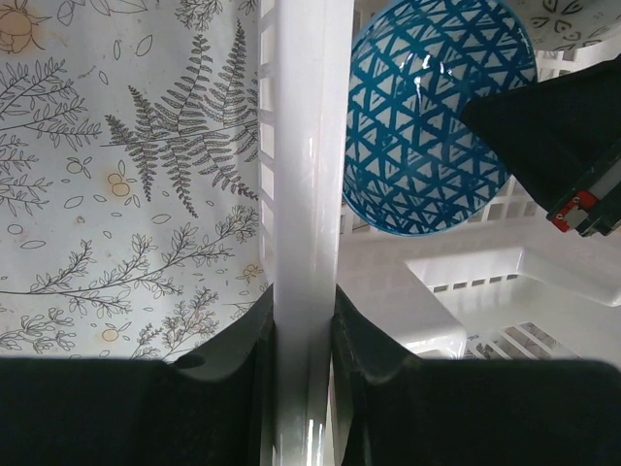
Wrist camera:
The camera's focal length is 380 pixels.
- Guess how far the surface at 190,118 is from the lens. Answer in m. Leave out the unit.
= 0.209
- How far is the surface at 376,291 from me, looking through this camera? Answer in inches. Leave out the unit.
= 8.4
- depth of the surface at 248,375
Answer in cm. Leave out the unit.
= 6.3
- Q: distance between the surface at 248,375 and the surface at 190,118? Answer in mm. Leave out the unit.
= 181
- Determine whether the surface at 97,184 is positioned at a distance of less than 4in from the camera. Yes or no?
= no
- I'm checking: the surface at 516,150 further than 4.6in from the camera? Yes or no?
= yes
